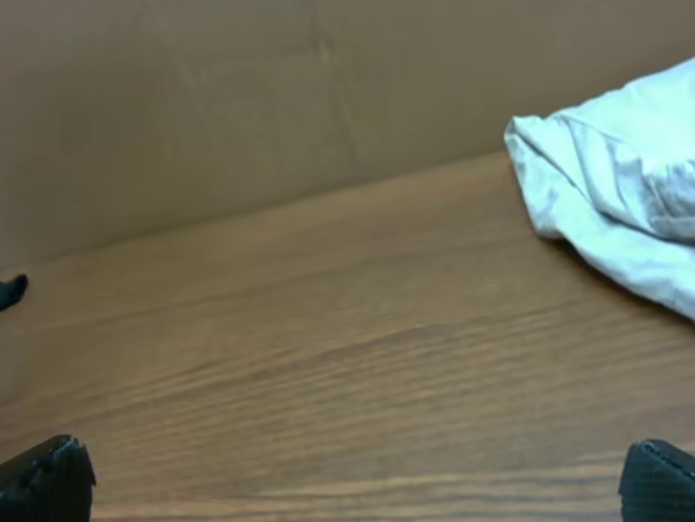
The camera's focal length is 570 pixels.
Of point <188, 76> and point <424, 386>, the more remote from the camera is point <188, 76>.
Between point <361, 493> and point <351, 296>, the one closer to the camera is point <361, 493>.
From where the picture was taken, point <403, 242> is about 49.9 centimetres away.
Looking through the camera, point <370, 403> is about 35.2 centimetres away.
The 3D distance between point <370, 403> and point <424, 386> comes to 3.5 centimetres.
Point <456, 326> has a depth from the camera of 38.7 centimetres.
Point <456, 326> lies at a distance from point <351, 296> of about 10.0 centimetres.
